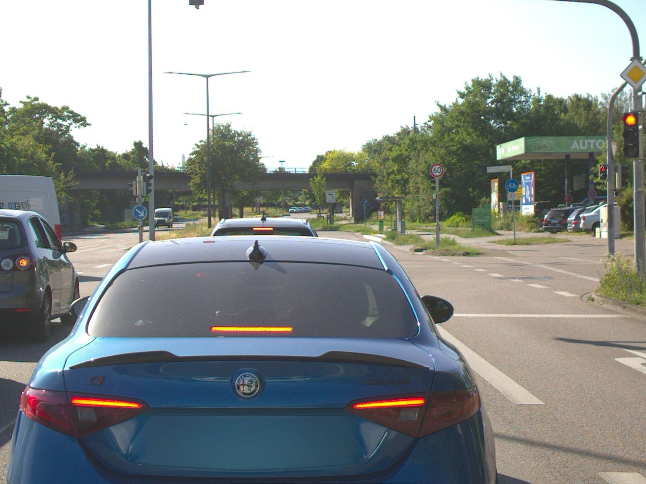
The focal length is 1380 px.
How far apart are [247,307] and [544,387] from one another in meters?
8.27

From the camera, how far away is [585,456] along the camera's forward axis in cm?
893

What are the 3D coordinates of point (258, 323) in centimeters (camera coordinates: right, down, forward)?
(-22, 28, 474)

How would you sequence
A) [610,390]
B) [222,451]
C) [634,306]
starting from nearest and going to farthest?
1. [222,451]
2. [610,390]
3. [634,306]

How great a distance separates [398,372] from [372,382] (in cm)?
15

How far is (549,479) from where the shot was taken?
8.07m

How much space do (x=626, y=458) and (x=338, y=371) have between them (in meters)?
4.87

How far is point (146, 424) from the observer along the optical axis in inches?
179

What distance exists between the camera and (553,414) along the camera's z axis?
35.4 ft

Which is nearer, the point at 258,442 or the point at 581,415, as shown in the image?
the point at 258,442

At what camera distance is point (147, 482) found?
4610mm

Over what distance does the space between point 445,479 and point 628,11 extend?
21.2m

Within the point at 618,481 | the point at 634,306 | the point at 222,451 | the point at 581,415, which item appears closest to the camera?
the point at 222,451

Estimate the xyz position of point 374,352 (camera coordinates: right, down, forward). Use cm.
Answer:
(19, 39, 493)

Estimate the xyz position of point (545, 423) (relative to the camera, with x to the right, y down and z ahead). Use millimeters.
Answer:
(1644, 1335, 10241)

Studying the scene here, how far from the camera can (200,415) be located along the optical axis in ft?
14.9

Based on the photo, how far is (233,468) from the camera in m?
4.64

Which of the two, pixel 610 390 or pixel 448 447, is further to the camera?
pixel 610 390

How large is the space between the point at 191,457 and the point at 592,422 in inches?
247

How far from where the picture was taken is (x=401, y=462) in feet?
15.0

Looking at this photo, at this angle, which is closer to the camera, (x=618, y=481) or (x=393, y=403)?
(x=393, y=403)

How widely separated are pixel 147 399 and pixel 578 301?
810 inches

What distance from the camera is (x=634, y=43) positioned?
972 inches
